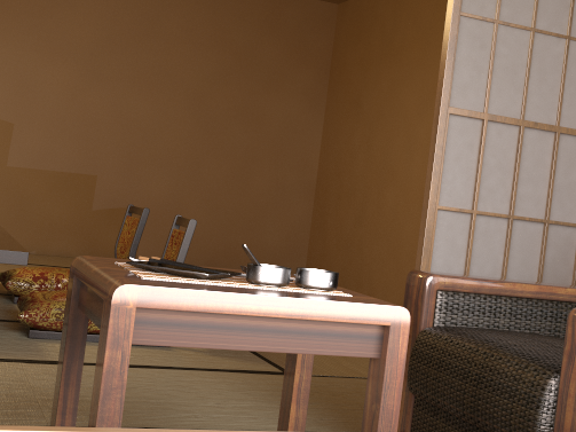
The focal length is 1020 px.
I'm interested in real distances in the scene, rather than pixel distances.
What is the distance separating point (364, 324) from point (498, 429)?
0.46 metres

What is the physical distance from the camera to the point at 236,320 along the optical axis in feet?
5.83

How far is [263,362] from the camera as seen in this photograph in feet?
13.8

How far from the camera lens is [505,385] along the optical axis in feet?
6.86

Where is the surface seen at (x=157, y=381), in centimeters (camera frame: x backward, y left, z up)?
(-357, 44, -57)

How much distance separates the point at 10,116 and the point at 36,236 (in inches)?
38.6

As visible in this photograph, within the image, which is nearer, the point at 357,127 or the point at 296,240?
the point at 357,127

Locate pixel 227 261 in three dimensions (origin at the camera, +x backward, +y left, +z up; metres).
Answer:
(-8.98, 0.52, -0.40)

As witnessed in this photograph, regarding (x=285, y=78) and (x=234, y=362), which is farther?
(x=285, y=78)

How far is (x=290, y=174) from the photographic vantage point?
9.13m

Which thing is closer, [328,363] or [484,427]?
[484,427]

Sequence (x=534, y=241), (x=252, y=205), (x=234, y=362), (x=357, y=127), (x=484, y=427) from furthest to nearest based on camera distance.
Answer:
1. (x=252, y=205)
2. (x=357, y=127)
3. (x=234, y=362)
4. (x=534, y=241)
5. (x=484, y=427)

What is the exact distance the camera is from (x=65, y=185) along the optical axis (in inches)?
335

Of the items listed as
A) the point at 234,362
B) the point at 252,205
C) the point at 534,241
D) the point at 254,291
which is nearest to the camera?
the point at 254,291

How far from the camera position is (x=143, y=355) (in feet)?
13.3

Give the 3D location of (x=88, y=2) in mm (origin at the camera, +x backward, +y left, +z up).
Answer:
(-8503, 1612, 1740)

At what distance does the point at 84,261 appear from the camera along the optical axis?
209 cm

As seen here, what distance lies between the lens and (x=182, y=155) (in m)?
8.81

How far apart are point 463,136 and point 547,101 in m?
0.46

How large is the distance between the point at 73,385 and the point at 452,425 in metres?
0.86

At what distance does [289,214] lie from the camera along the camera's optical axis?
9.14 m

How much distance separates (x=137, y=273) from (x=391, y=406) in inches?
20.6

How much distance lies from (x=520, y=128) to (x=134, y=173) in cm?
593
